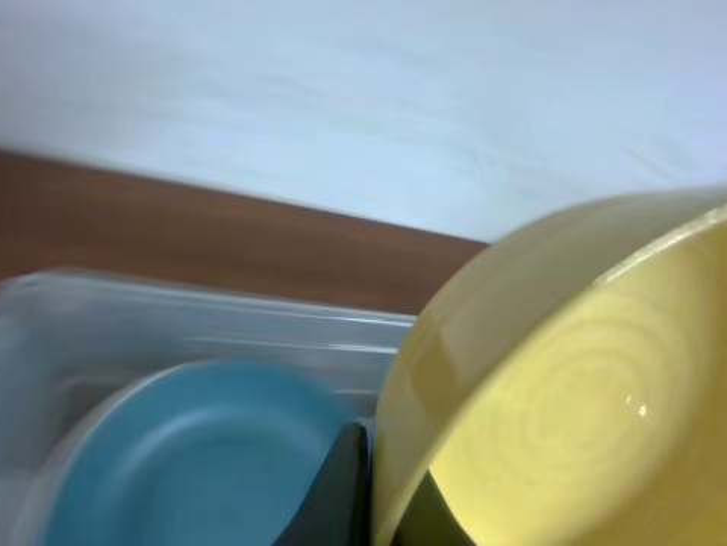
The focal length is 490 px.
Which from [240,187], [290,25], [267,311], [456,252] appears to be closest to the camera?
[267,311]

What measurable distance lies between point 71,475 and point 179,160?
0.866ft

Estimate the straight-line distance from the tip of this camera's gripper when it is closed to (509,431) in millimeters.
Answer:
44

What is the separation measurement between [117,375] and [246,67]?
0.238 metres

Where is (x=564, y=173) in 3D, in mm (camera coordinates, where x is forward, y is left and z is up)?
(469, -195, 96)

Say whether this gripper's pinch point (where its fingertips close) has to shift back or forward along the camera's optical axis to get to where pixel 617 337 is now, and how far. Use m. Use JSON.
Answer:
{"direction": "forward", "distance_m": 0.024}

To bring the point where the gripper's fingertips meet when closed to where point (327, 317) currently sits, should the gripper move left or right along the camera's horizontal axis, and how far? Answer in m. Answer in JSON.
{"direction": "left", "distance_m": 0.023}

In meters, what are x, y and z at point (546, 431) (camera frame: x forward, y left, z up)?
(0.125, -0.047, -0.041)

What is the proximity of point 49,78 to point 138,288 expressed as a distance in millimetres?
203

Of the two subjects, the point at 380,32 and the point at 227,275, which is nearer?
the point at 380,32

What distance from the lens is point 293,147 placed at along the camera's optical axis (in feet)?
1.400

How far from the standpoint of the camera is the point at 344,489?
2.65 inches

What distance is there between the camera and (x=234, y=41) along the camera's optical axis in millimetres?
333

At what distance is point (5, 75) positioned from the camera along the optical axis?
352 mm

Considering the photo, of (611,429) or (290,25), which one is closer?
(611,429)

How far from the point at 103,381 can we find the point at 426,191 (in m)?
0.323

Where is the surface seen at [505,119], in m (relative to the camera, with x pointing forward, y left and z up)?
(0.403, -0.118, 0.127)

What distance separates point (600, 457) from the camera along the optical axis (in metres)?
0.131

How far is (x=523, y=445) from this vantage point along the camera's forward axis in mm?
125

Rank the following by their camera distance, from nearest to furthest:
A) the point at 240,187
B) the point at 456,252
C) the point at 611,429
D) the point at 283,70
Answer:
the point at 611,429 → the point at 283,70 → the point at 240,187 → the point at 456,252

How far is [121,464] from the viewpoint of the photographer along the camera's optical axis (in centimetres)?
30.8

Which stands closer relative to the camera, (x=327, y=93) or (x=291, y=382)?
(x=291, y=382)

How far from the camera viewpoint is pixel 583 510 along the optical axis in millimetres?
134

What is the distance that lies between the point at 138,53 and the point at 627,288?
34.8cm

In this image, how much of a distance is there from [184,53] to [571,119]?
1.003 ft

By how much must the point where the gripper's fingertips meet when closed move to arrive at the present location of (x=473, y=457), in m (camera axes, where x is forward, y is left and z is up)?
(0.025, -0.025, -0.012)

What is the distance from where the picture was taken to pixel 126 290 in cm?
26.0
